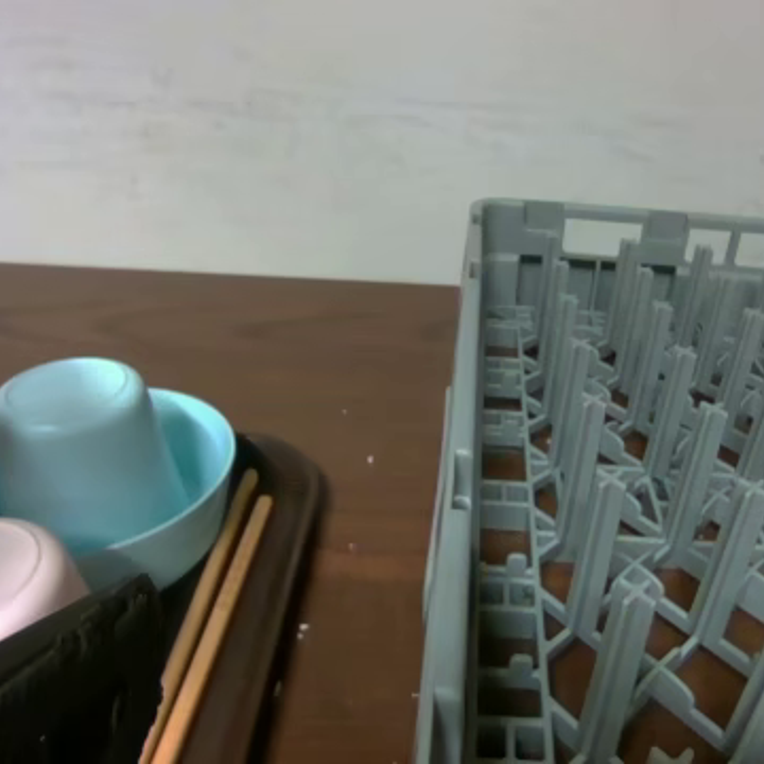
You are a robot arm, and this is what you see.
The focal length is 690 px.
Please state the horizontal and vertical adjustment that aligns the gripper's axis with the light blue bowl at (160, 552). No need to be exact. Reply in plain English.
It's 5 inches to the left and 4 inches down.
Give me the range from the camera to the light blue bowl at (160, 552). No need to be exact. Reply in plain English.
Roughly 11 inches.
